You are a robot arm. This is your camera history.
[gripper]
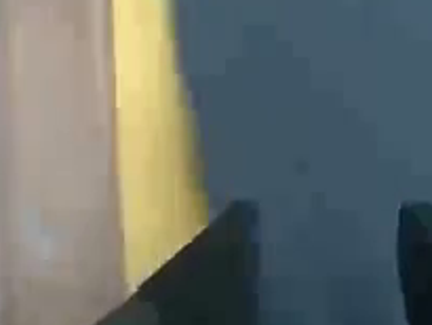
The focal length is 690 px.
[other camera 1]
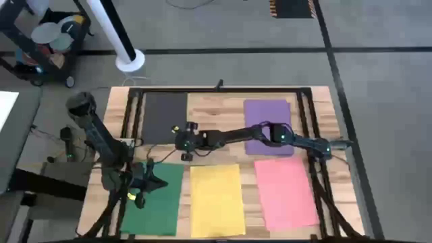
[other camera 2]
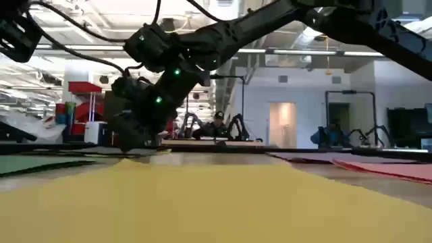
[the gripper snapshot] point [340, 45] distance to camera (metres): 0.135
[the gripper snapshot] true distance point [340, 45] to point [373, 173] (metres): 0.027
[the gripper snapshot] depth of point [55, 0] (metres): 0.127
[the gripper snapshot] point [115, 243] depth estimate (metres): 0.117
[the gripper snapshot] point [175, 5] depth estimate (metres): 0.131
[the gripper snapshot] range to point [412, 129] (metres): 0.133
